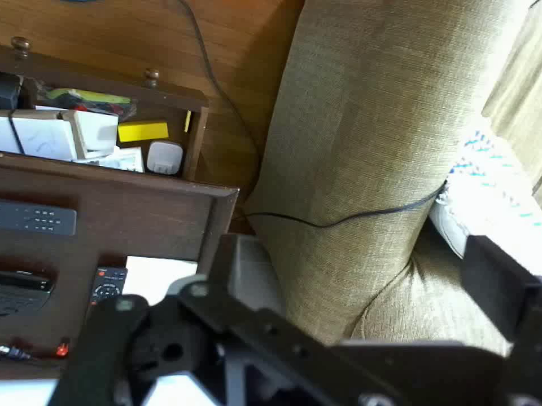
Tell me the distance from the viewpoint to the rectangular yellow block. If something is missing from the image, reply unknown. 71.5 centimetres
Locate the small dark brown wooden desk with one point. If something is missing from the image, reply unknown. (148, 220)
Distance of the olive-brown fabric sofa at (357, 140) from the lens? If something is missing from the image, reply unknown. 81.4 centimetres
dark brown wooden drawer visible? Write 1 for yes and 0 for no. 1
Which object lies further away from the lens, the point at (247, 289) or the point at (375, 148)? the point at (247, 289)
